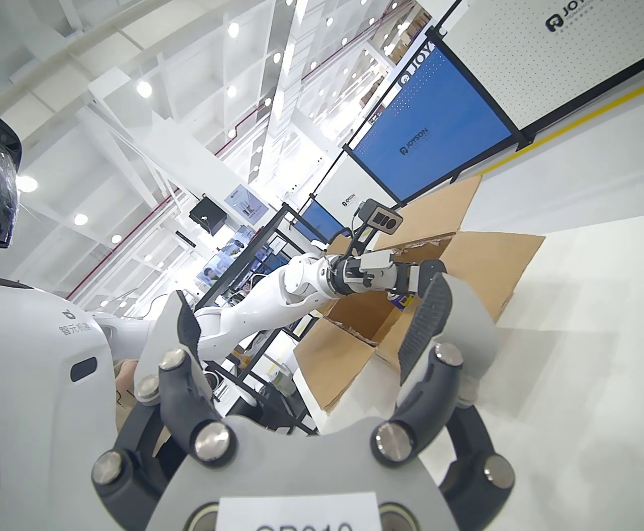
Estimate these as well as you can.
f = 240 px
**Question:** Please compare the surface at <124, 463> and the surface at <494, 145> and say which is nearer to the camera.
**Answer:** the surface at <124, 463>

**Question:** Checking: how far is the surface at <443, 157> from my camera right now? Round it.
**Answer:** 8 ft

**Question:** What's the camera depth reading for the surface at <452, 61>? Round it.
**Answer:** 6 ft

**Question:** distance from the surface at <527, 390> to the surface at <452, 61>? Round it.
**Answer:** 8 ft

**Question:** Depth-wise, which is further back, the surface at <155, 338> or the surface at <502, 182>?
**Answer:** the surface at <502, 182>

**Question:** The surface at <527, 390> is less than 2 ft from camera, true?
**Answer:** yes

